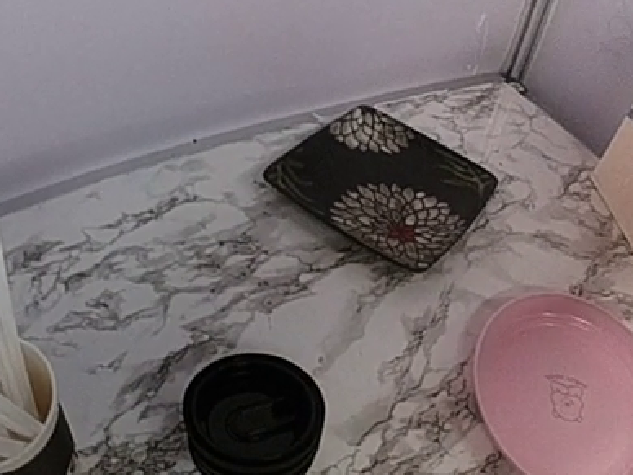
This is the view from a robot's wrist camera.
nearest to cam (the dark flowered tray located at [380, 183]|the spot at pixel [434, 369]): The spot at pixel [434, 369]
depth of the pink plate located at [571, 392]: 43.3 cm
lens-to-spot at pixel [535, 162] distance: 66.7 cm
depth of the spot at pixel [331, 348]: 44.2 cm
